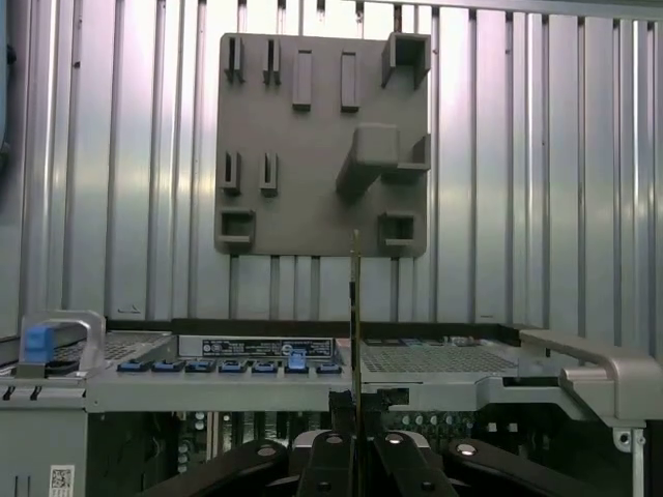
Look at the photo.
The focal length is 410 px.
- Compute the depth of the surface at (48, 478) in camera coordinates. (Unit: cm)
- 22.6 cm
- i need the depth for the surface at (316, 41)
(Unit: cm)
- 40.5 cm
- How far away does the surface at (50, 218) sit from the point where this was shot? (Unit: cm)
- 39.0 cm
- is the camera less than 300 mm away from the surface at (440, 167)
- Nope
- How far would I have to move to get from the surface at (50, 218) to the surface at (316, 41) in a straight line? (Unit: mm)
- 312 mm
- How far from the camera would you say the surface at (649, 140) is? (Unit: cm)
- 43.6 cm
